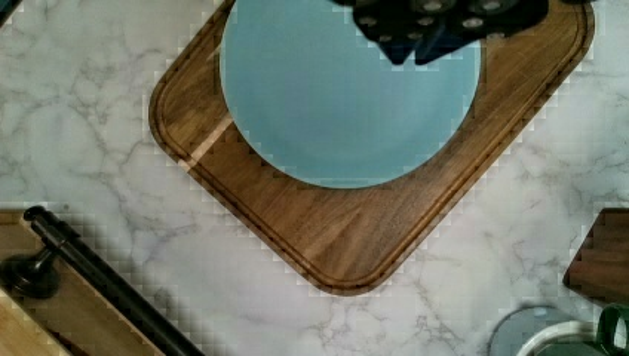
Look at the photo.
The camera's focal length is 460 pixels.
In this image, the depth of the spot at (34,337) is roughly 35.1 centimetres.
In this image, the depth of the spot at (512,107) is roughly 45.1 centimetres.
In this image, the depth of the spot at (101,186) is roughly 50.9 centimetres.
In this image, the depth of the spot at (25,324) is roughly 35.4 centimetres.
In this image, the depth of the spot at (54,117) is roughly 51.9 centimetres.
